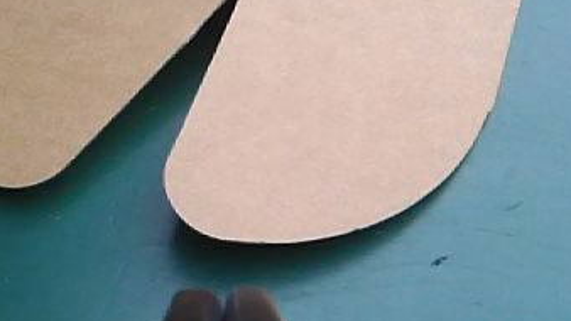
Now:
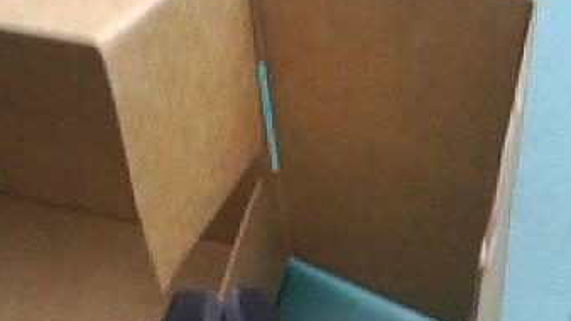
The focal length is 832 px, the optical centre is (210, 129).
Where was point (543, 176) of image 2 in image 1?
out of view
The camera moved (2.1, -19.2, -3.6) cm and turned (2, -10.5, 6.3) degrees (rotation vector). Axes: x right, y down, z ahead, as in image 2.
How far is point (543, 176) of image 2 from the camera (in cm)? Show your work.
Match in image 1: out of view, so can't triangulate
Depth by eye ≈ 41.9 cm
